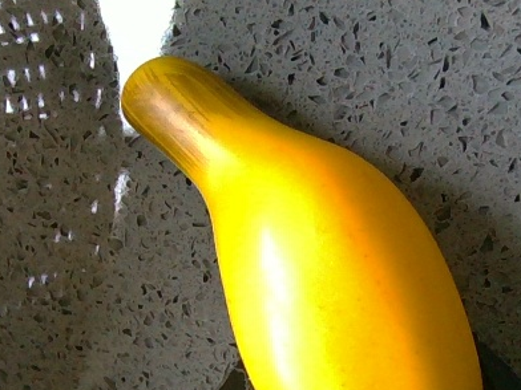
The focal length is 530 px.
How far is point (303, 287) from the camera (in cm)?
7.4
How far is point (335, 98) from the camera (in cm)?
10.1
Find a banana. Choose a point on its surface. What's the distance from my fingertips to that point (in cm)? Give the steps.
Where the fingertips would meet: at (367, 360), depth ≈ 10.0 cm
Banana: at (350, 325), depth ≈ 7.2 cm
Ahead = object depth - fingertip depth = 7.2 - 10.0 = -2.8 cm
Right of the fingertips ≈ -0.5 cm
Down from the fingertips ≈ -1.1 cm
Straight-line distance = √(ahead² + right² + down²) = √((-2.8)² + (-0.5)² + (-1.1)²) = 3.0 cm
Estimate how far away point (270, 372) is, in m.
0.076
